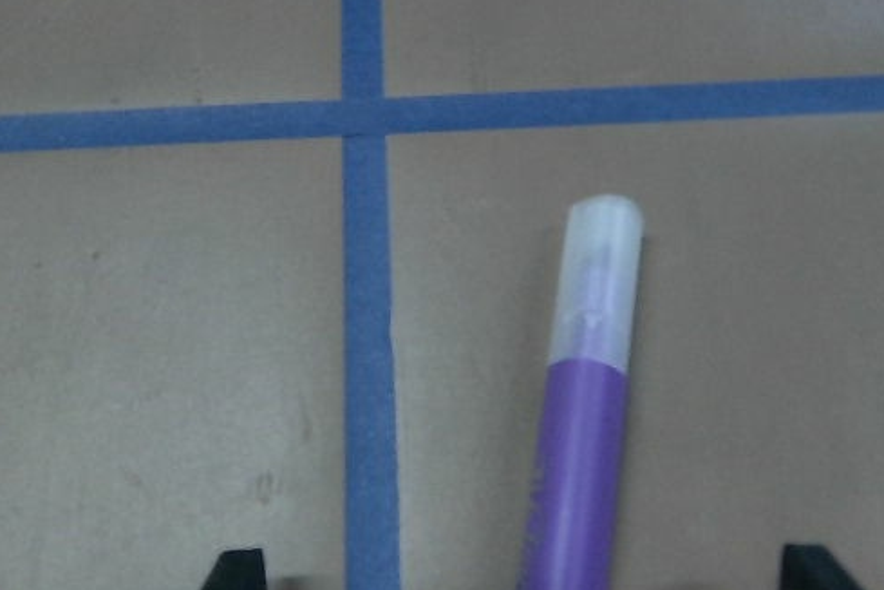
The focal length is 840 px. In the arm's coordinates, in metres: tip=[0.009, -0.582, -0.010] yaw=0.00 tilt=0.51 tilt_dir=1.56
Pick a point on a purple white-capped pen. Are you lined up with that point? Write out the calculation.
Purple white-capped pen: pixel (584, 451)
Where the gripper would land: (526, 555)
Error right in the picture ≈ 0.010 m
Error up in the picture ≈ 0.017 m
Picture right, in the arm's axes = (cos(yaw), sin(yaw)) = (cos(0.00), sin(0.00)) = (1.000, 0.000)
Picture up, in the arm's axes = (-sin(yaw), cos(yaw)) = (0.000, 1.000)
Move = error right × picture right + error up × picture up = 0.010 × (1.000, 0.000) + 0.017 × (0.000, 1.000) = (0.010, 0.017) m
Goal = tip + move = (0.009, -0.582) + (0.010, 0.017) = (0.019, -0.565) m
Distance to move = √(0.010² + 0.017²) = 0.01972 m
Lined up (within 0.02 m)? 0.01972 < 0.02, so yes
